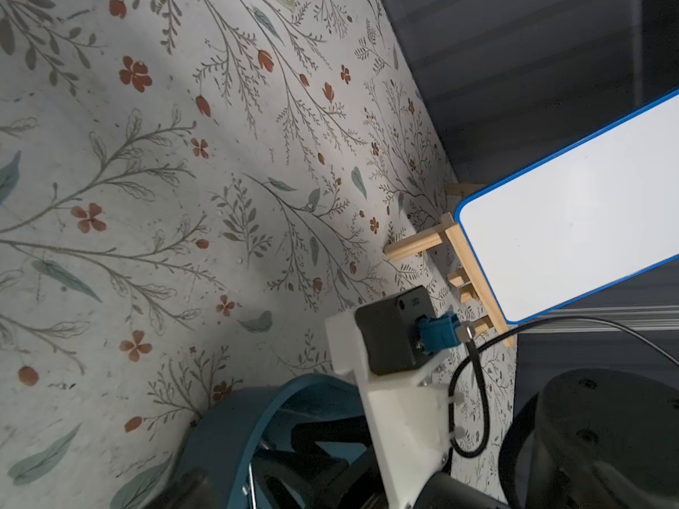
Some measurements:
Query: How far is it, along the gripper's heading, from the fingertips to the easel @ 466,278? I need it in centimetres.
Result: 32.4 centimetres
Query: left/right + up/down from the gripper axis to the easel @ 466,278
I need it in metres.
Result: right by 0.087 metres / down by 0.118 metres
